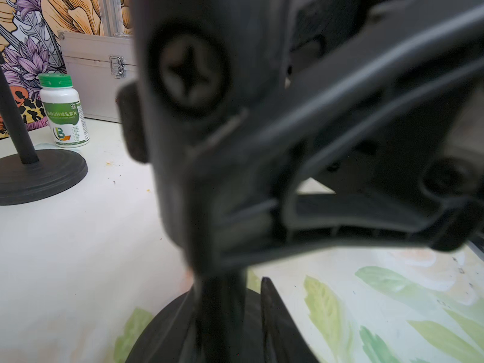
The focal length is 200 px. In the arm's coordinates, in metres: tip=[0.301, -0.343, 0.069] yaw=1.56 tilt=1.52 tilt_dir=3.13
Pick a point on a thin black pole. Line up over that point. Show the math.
Thin black pole: pixel (9, 103)
Spot straight below the gripper: below the picture
Error right in the picture ≈ -0.262 m
Error up in the picture ≈ 0.183 m
Picture right, in the arm's axes = (cos(yaw), sin(yaw)) = (cos(1.56), sin(1.56)) = (0.011, 1.000)
Picture up, in the arm's axes = (-sin(yaw), cos(yaw)) = (-1.000, 0.011)
Move = error right × picture right + error up × picture up = -0.262 × (0.011, 1.000) + 0.183 × (-1.000, 0.011) = (-0.186, -0.260) m
Goal = tip + move = (0.301, -0.343) + (-0.186, -0.260) = (0.115, -0.603) m
Distance to move = √((-0.186)² + (-0.260)²) = 0.320 m
Lined up before moving (within 0.02 m)? 0.320 ≥ 0.02, so no
